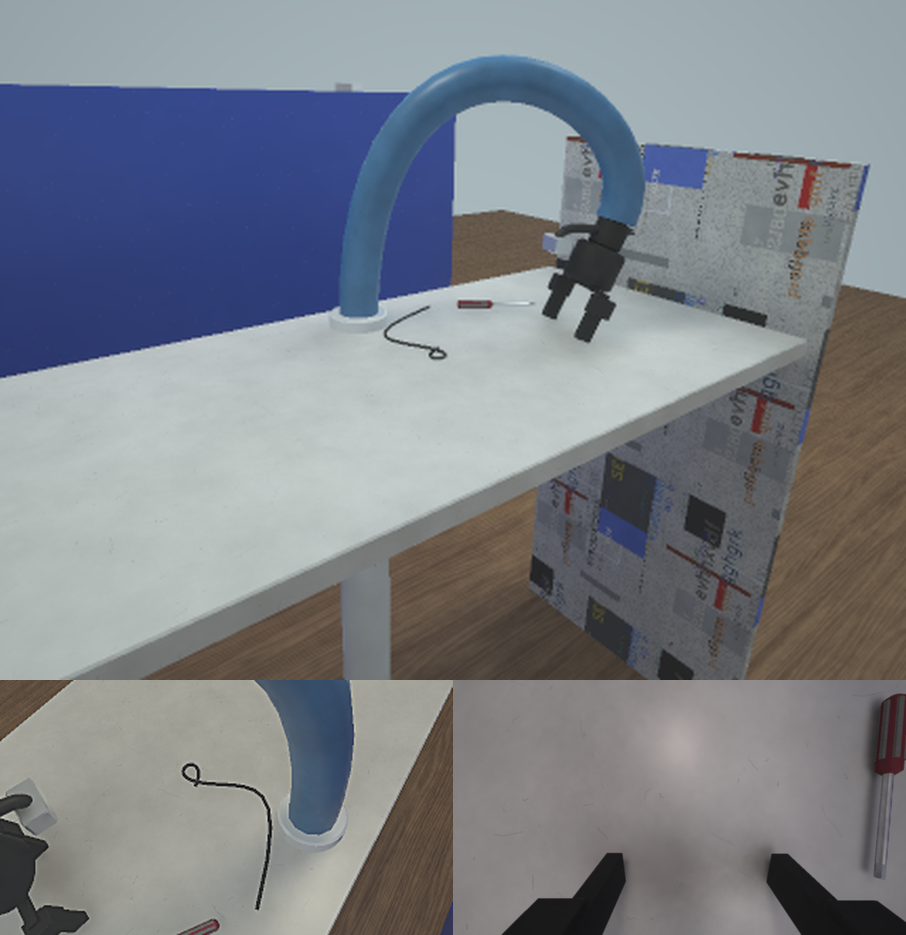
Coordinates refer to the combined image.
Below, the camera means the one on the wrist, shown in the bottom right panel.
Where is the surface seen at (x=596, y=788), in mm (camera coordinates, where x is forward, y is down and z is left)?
(132, -15, 65)

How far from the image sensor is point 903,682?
135 mm

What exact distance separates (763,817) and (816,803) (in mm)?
42

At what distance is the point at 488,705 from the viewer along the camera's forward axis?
143 millimetres

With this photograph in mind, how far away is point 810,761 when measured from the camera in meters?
0.13

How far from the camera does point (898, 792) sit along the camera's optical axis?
0.13 meters

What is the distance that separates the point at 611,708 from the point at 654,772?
6.6 cm

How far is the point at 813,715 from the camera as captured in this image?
134mm

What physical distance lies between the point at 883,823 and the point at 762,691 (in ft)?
0.43

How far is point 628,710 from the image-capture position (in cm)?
13.9

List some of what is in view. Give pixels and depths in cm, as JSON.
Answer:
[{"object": "screwdriver", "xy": [888, 767], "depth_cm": 11.7}]

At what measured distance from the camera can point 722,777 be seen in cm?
13.1

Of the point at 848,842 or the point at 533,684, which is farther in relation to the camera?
the point at 533,684

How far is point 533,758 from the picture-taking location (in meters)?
0.14

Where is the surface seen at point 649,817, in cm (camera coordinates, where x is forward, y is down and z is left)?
(12.9, 0.7, 2.3)

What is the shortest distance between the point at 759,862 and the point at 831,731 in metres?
0.12
